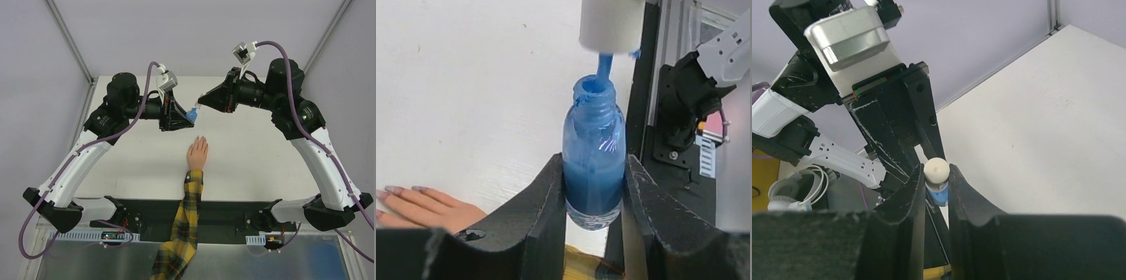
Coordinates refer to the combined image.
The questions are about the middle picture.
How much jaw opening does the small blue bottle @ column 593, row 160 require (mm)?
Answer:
20
